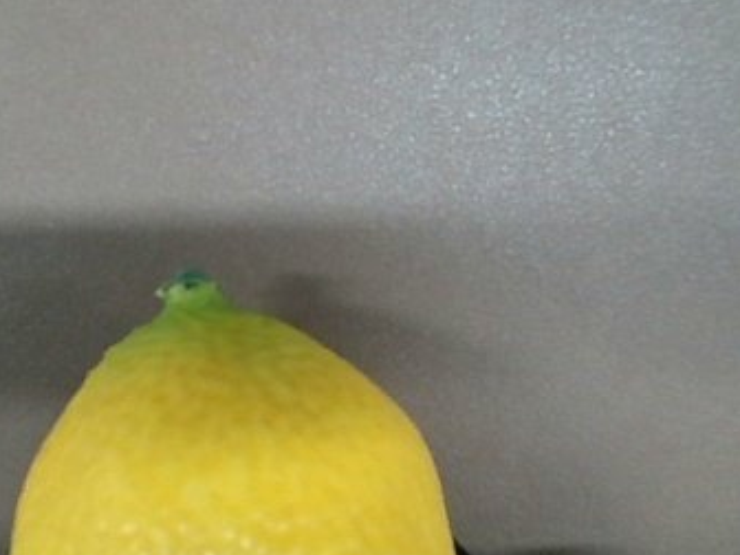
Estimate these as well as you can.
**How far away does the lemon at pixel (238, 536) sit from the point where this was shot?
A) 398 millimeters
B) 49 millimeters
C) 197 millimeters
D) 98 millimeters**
D

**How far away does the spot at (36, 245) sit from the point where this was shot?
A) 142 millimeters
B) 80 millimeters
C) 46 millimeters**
A

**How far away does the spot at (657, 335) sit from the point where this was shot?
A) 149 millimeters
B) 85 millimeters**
A

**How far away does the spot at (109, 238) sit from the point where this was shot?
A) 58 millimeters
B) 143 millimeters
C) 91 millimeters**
B

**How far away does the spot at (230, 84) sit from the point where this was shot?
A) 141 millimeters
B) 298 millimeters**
A

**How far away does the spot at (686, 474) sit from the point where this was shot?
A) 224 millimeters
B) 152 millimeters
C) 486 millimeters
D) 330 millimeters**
B

